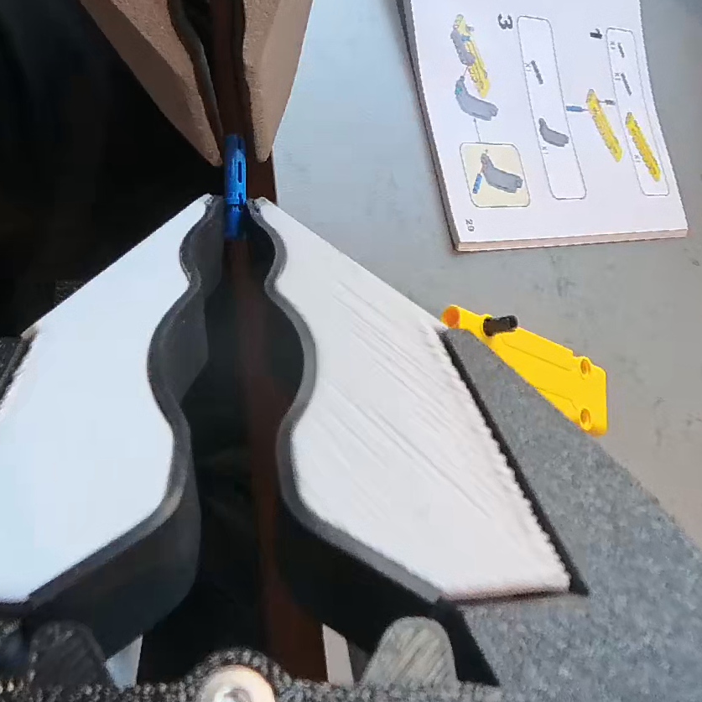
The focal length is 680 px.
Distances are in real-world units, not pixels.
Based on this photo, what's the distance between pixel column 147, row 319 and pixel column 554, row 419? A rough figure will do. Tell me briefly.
I get 6 centimetres.
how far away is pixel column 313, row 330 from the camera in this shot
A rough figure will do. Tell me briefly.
Approximately 10 centimetres.
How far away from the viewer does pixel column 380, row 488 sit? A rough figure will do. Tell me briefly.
Approximately 8 centimetres.
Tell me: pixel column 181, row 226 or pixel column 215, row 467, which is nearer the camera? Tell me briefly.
Pixel column 181, row 226 is closest.
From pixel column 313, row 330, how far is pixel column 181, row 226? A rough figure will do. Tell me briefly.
Somewhere around 4 centimetres.
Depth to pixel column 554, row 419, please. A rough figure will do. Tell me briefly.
Depth: 9 centimetres.
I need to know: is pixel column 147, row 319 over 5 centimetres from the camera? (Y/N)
Y.
